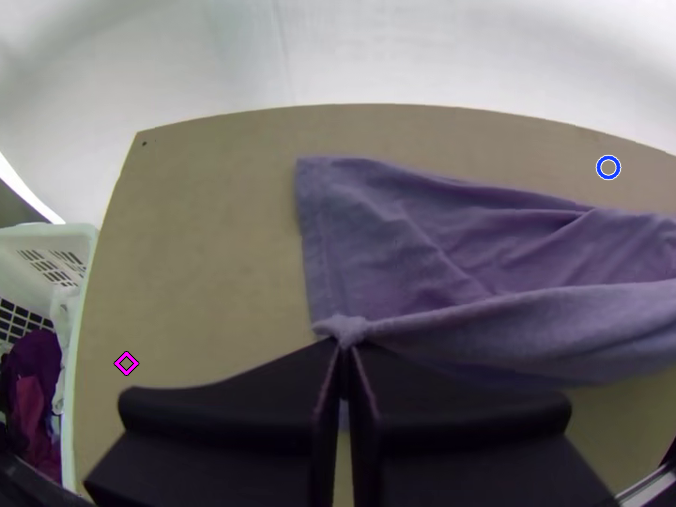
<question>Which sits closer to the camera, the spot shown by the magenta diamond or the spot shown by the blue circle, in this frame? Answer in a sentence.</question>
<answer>Looking at the spot shown by the magenta diamond and the spot shown by the blue circle, what sits nearer the lens is the spot shown by the magenta diamond.</answer>
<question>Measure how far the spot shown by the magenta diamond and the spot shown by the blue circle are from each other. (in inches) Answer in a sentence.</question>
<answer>Measured in 3D, the distance from the spot shown by the magenta diamond to the spot shown by the blue circle is 22.4 in.</answer>
